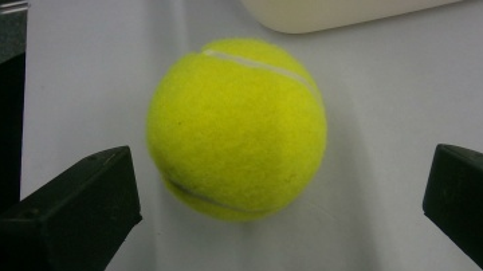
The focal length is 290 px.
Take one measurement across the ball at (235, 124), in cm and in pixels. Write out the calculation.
Real size ≈ 5.7 cm
Edges: (200, 52), (278, 210)
Size in pixels = √((278 - 200)² + (210 - 52)²) = 176 px
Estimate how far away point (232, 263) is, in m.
0.132
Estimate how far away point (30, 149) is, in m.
0.155
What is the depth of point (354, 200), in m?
0.137
